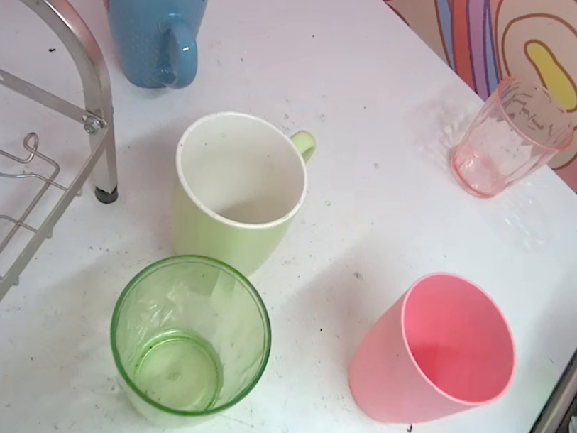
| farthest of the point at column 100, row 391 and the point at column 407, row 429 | The point at column 407, row 429. |
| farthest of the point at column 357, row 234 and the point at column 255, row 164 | The point at column 357, row 234. |
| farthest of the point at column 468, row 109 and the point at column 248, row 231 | The point at column 468, row 109. |
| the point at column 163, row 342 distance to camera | 32.5 cm. |
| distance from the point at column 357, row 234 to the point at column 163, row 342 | 19.4 cm. |
